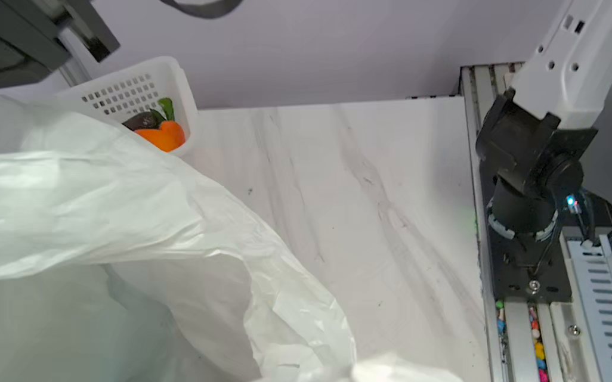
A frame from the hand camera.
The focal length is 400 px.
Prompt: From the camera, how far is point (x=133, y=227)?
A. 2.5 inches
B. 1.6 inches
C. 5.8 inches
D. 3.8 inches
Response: C.

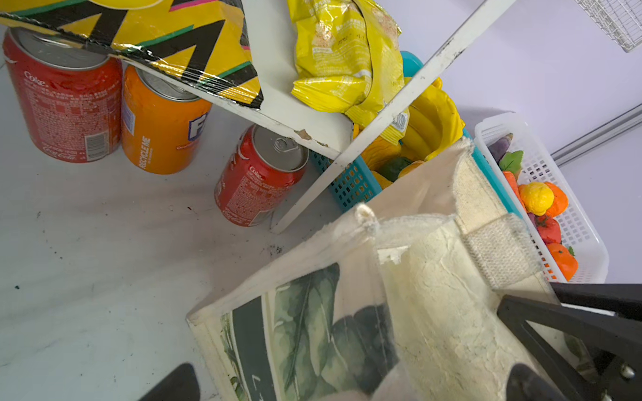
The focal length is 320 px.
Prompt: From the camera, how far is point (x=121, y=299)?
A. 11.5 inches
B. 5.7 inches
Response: A.

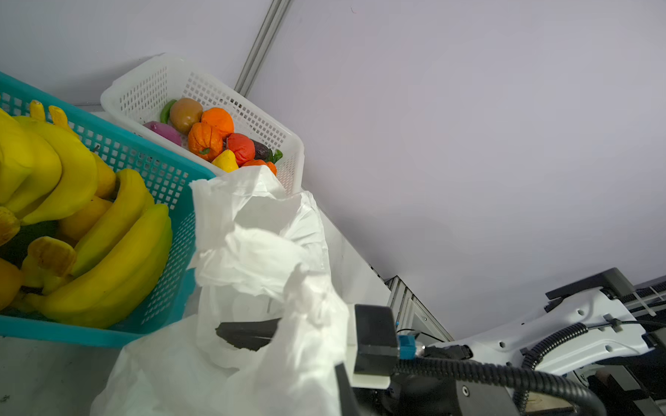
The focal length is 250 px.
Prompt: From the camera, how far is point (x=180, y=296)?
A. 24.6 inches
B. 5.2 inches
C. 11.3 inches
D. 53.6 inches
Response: C.

